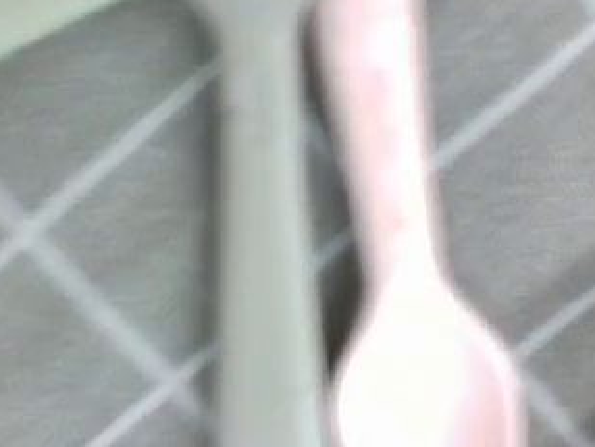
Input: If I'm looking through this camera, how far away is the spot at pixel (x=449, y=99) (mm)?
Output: Close to 199 millimeters.
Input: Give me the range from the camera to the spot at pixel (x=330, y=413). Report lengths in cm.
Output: Looks like 20.7 centimeters.
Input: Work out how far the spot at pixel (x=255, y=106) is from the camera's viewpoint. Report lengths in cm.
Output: The depth is 19.0 centimeters.
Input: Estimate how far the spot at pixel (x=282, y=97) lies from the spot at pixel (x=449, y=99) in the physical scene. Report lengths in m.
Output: Around 0.029 meters.
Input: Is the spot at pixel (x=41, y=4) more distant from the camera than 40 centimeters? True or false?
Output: False
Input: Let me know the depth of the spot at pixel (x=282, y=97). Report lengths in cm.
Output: 19.0 centimeters or so.
